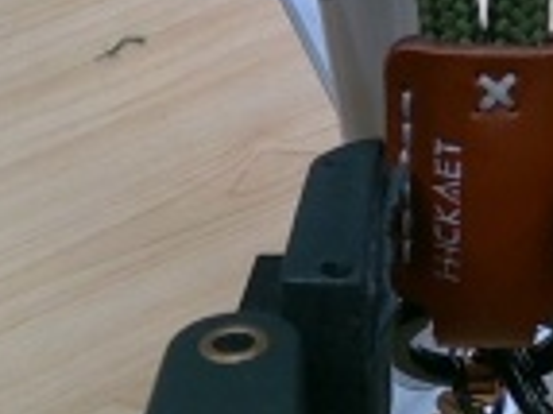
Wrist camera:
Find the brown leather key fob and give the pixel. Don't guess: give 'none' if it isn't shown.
<496, 179>
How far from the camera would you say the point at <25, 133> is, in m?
0.307
